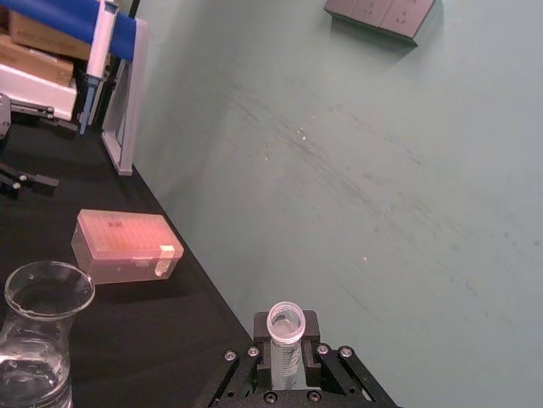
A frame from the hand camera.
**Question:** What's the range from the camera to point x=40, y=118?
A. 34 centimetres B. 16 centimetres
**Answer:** A

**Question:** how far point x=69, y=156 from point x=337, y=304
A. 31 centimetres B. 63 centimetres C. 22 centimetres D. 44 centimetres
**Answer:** B

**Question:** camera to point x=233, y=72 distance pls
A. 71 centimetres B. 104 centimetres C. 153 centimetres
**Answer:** B

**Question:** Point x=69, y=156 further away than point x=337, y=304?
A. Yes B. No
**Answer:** B

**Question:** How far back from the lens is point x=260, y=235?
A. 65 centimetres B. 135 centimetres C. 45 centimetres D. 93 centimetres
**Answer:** D

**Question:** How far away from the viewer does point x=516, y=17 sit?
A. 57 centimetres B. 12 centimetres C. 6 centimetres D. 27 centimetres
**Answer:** A

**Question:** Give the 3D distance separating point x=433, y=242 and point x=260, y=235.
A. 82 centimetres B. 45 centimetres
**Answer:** B

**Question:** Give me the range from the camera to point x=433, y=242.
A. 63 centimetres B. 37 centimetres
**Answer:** A

